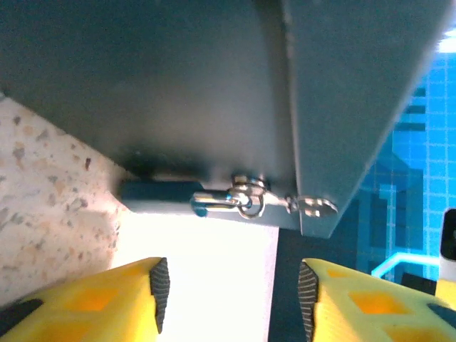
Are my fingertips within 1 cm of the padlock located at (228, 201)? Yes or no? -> no
